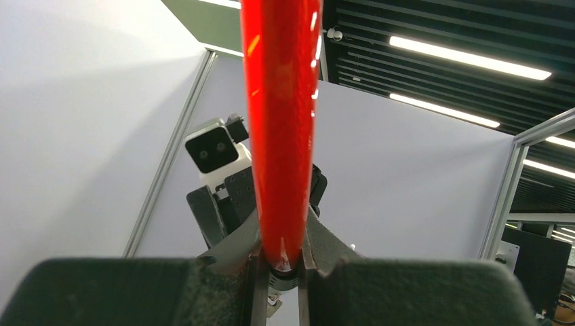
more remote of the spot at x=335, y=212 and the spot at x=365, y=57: the spot at x=365, y=57
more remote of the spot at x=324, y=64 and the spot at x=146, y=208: the spot at x=324, y=64
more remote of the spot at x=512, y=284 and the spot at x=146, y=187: the spot at x=146, y=187
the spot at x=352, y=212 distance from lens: 88.4 cm
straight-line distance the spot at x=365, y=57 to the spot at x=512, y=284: 308.1 cm
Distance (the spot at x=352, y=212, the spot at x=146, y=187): 69.7 cm
